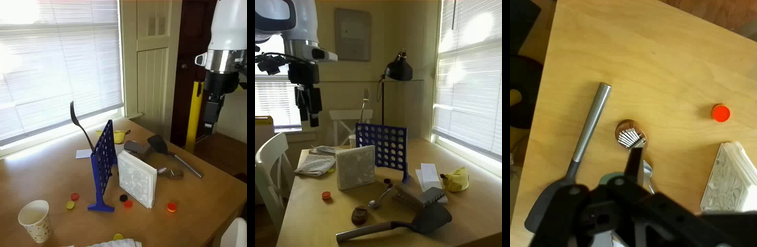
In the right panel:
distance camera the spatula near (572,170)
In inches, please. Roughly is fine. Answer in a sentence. The estimated depth of the spatula near (572,170) from the camera is 19 in.
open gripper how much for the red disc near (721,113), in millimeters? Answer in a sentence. From the image, the width of the red disc near (721,113) is estimated at 37 mm.
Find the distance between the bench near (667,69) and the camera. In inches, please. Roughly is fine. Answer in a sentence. The camera sees the bench near (667,69) at a depth of 18 in.
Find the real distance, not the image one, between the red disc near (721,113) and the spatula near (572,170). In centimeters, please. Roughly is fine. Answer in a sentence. Between the red disc near (721,113) and the spatula near (572,170), the distance is 31 cm.
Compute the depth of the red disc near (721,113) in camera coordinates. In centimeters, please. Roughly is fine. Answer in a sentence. The red disc near (721,113) has a depth from the camera of 48 cm.
